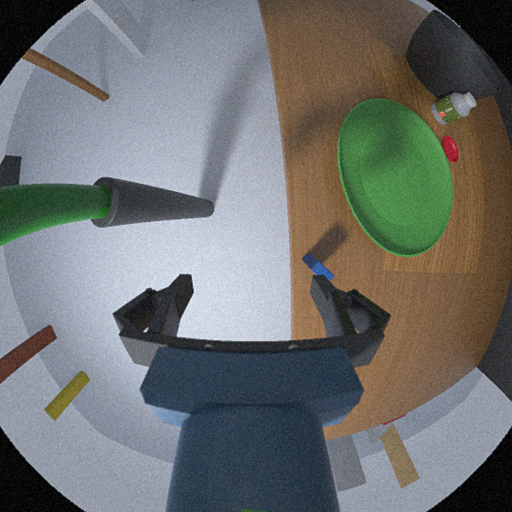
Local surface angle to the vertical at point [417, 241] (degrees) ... 63
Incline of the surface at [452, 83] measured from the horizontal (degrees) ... 82
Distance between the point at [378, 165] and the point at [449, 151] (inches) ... 9
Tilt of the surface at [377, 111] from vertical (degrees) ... 63
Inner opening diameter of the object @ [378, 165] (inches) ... 10
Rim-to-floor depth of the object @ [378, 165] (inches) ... 1
